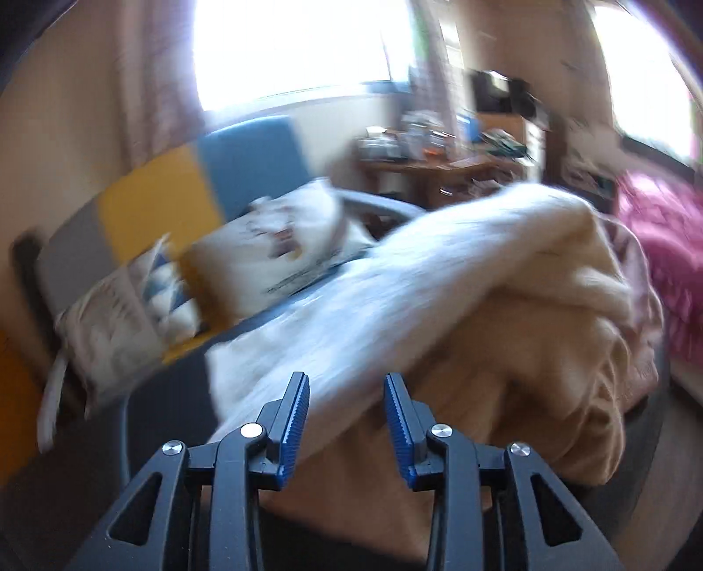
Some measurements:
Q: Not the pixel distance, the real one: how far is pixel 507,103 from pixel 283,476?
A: 259.8 cm.
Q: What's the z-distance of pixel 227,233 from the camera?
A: 68.9 cm.
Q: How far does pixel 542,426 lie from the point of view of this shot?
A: 12.2 cm.
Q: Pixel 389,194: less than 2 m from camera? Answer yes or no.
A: Yes.
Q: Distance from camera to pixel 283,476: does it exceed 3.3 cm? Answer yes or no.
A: Yes.
